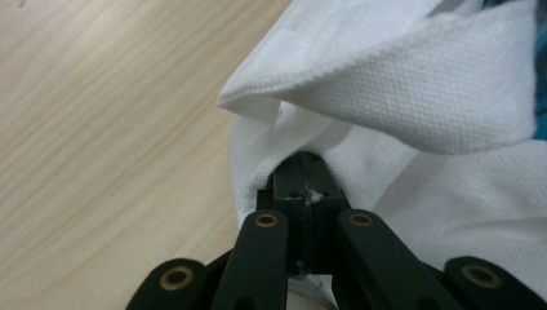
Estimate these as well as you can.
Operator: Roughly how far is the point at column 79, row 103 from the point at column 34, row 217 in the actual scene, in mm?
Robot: about 58 millimetres
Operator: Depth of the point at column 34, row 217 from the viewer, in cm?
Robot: about 13 centimetres
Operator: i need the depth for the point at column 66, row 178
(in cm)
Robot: about 13 centimetres
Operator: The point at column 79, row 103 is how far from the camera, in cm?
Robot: about 14 centimetres
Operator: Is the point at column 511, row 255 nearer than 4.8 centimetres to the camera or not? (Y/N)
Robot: N
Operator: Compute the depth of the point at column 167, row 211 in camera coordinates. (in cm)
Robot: about 13 centimetres
